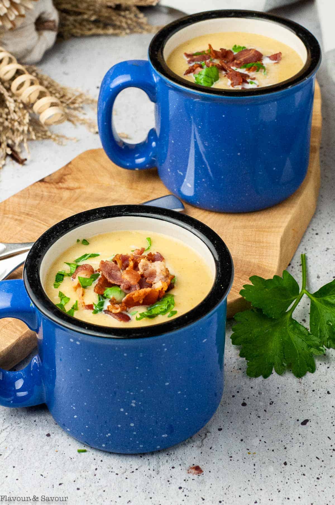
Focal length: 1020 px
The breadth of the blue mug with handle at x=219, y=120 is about 5 inches.
